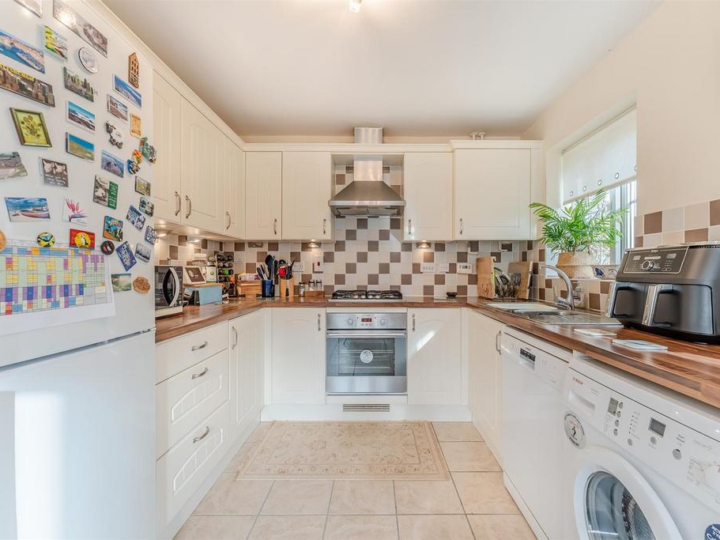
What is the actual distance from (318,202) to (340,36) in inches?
49.1

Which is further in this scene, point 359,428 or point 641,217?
point 359,428

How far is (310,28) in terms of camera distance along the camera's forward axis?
164 cm

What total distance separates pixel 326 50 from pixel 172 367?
1871 mm

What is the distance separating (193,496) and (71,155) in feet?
5.27

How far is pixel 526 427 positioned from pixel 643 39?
6.72ft

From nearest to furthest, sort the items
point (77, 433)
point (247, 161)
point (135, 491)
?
point (77, 433), point (135, 491), point (247, 161)

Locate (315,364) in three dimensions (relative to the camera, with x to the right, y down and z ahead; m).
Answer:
(-0.34, 0.75, 2.42)

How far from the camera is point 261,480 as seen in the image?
1776mm

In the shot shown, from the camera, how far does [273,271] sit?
2.98 m

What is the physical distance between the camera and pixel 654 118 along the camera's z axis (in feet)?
4.69

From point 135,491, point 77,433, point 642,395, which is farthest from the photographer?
point 135,491

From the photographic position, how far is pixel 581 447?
91 cm

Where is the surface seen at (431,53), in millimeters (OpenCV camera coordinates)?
(430, -1290, 1778)

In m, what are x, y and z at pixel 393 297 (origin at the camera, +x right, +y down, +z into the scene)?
(0.30, 0.24, 2.63)

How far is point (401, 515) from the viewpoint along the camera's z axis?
4.88 feet

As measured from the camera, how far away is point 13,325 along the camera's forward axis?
71 cm

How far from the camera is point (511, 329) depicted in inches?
61.2

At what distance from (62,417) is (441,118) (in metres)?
2.81

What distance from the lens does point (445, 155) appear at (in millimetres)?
2627

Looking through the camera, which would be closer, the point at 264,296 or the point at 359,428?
the point at 359,428

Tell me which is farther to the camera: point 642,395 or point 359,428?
point 359,428

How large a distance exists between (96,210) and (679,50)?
7.92ft
